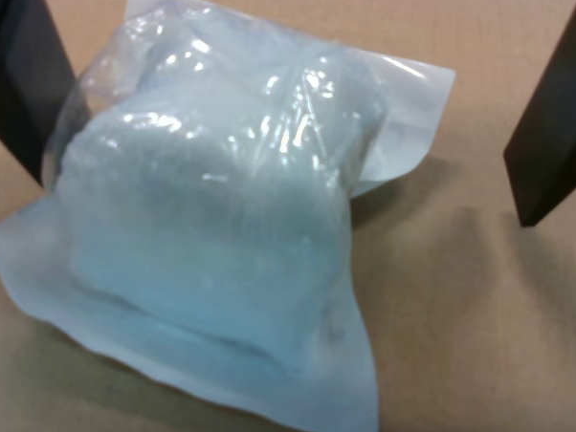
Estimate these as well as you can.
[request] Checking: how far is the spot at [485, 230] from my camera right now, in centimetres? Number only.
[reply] 12.4
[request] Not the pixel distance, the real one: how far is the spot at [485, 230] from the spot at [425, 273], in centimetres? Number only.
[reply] 1.8
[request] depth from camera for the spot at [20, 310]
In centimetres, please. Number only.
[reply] 10.7
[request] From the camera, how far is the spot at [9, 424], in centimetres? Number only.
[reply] 9.4
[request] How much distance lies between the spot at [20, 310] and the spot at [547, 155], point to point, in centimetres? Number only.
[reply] 9.7
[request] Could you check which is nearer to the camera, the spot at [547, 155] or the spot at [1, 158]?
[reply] spot at [547, 155]
